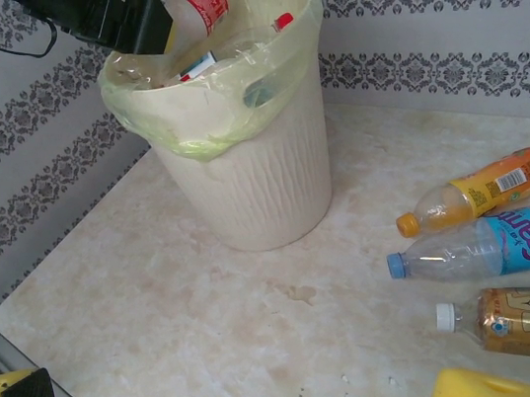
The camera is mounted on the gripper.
(1) Coming at the blue-labelled bottle at column 508, row 242 from the side nearest the gripper: is that from the left or right in the image?
Solution: Left
(2) Pushing it away from the image centre, which direction does the blue-labelled bottle at column 508, row 242 go: left or right?
Solution: Right
